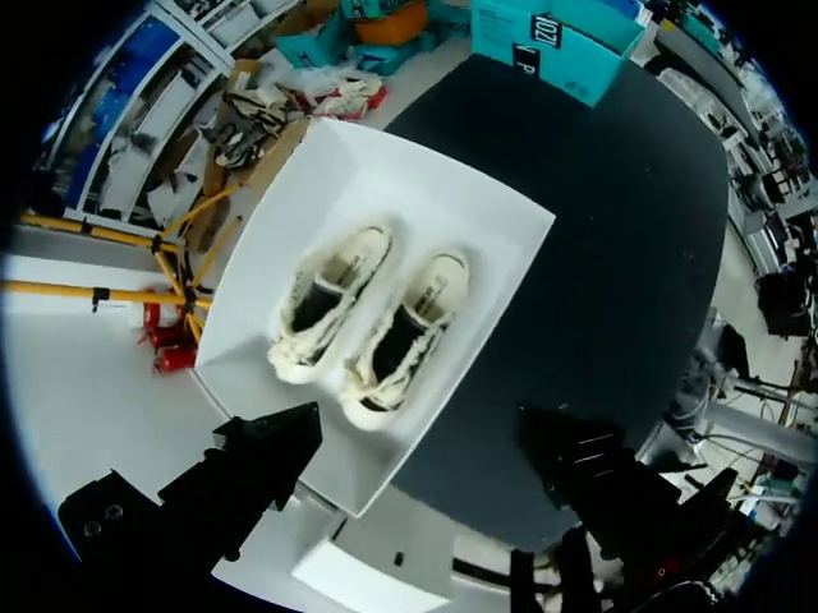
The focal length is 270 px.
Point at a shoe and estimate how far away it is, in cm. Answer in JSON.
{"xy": [401, 341], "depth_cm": 29.8}
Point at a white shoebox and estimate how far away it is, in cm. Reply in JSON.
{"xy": [350, 173], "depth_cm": 37.2}
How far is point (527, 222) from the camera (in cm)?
25.2
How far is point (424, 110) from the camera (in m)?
0.378
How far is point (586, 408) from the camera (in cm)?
32.7
